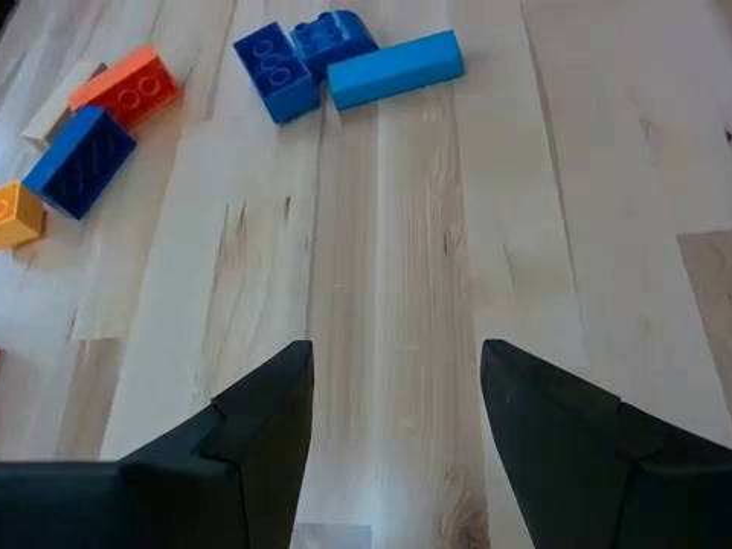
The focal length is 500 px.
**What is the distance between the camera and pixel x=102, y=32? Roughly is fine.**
~0.40 meters

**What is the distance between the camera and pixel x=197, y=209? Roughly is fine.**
~0.28 meters

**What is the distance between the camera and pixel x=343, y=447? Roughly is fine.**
~0.20 meters

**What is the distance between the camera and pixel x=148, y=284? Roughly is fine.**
~0.27 meters

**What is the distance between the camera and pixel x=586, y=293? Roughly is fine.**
~0.21 meters

